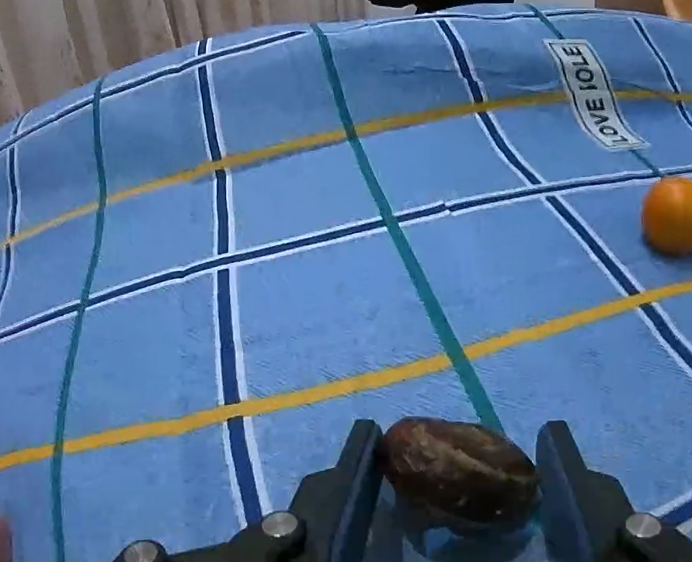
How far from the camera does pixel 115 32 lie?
1.057 m

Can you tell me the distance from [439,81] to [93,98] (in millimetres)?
228

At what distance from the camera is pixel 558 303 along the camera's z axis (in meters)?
0.163

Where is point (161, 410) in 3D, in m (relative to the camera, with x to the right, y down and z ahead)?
(-0.068, 0.044, 0.159)

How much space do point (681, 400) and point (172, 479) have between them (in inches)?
6.63

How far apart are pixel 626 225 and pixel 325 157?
15.9 centimetres

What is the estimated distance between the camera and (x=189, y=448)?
146mm

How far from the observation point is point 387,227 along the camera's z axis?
0.209 meters

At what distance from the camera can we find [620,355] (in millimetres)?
141

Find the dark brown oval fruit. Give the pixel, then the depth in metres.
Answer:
[461,470], 0.098 metres

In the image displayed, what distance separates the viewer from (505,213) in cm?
20.4

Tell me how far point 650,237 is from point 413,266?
10.5 cm

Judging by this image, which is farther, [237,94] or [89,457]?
[237,94]

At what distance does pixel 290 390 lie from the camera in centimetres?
15.7

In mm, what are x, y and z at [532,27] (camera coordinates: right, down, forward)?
(113, -171, 267)

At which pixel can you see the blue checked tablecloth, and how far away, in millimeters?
[312, 304], 183 millimeters

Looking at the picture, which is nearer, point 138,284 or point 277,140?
point 138,284

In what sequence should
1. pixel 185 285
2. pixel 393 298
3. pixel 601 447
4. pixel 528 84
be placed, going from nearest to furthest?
pixel 601 447 < pixel 393 298 < pixel 185 285 < pixel 528 84

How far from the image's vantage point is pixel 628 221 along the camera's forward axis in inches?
7.49
